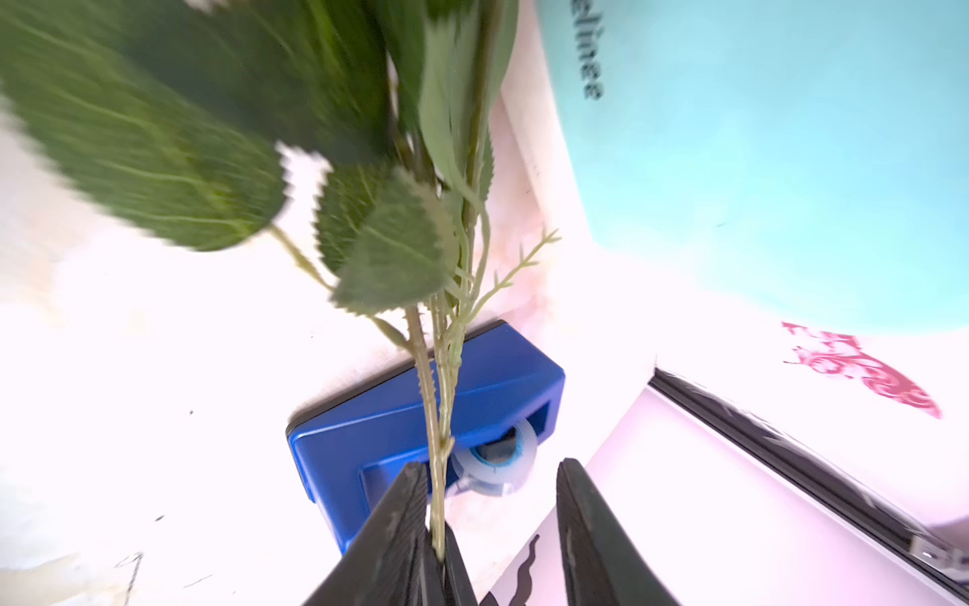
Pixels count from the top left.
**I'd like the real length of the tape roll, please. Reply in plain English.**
around 51 mm

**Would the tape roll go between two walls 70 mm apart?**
Yes

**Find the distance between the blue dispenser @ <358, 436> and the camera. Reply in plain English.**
That's 179 mm.

